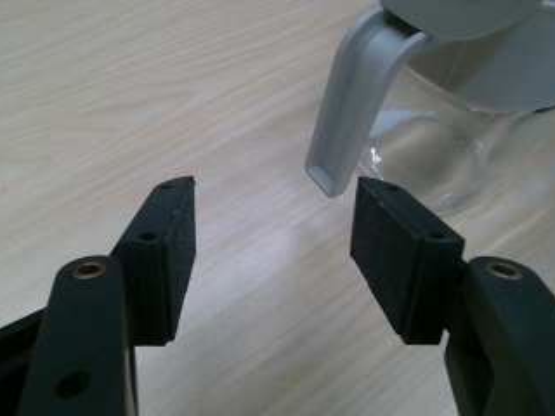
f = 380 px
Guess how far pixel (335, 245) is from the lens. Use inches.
7.0

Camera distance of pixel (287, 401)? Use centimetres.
13.7

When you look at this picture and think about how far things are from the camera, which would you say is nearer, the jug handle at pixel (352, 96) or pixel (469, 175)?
jug handle at pixel (352, 96)

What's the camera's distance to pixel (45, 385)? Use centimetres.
4.7

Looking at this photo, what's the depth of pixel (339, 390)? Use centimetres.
14.0

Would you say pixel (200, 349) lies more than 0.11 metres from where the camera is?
yes

